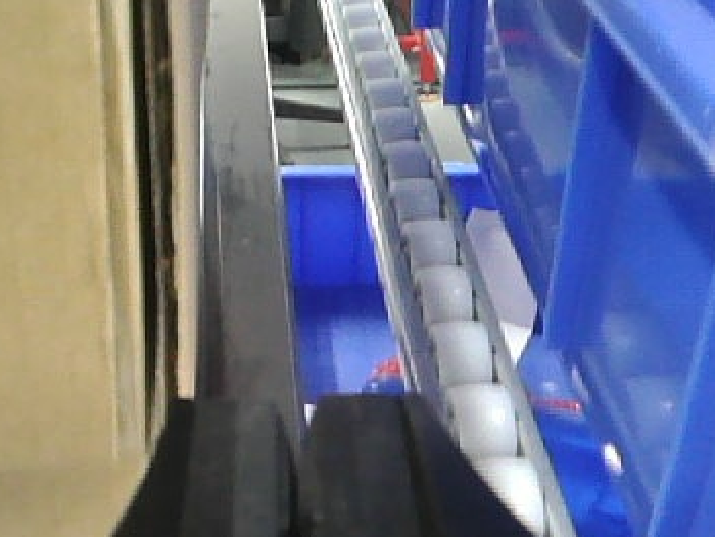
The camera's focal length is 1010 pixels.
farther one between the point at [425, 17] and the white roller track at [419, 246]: point at [425, 17]
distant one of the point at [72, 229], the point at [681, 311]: point at [681, 311]
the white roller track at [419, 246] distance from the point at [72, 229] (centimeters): 33.3
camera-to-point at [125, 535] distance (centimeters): 8.8
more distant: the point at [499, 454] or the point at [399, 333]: point at [399, 333]
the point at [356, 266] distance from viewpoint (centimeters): 121.5
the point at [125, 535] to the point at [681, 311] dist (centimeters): 24.3
